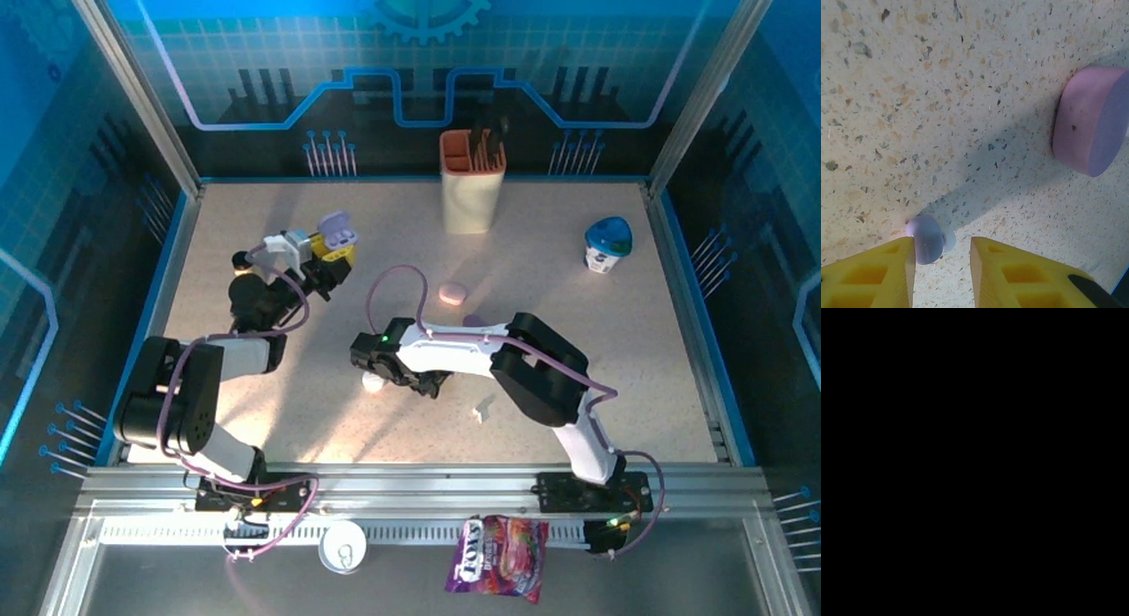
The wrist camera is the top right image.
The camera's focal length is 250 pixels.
| the pink case near (1092,122)_width | 4 cm |
| the pink case near (1092,122) or the loose pale earbud near (924,239) in front | the loose pale earbud |
